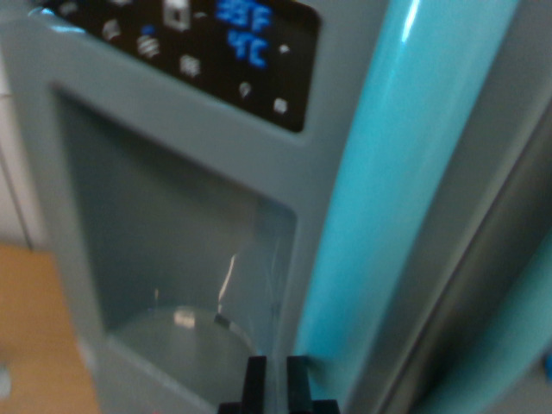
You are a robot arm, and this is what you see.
the spot at (3, 336) z-depth:
510 millimetres
sensor-to-spot at (32, 345) distance:
508 millimetres
Distance (the spot at (263, 378), the spot at (25, 378)):
432 millimetres
the spot at (263, 378)-to-spot at (53, 371) depth gap:
360 millimetres
distance from camera to the spot at (25, 378):
485 millimetres
measured distance the spot at (53, 371) to the spot at (31, 361):
24 millimetres
the spot at (32, 345) to the spot at (21, 277) straight line:
86 millimetres
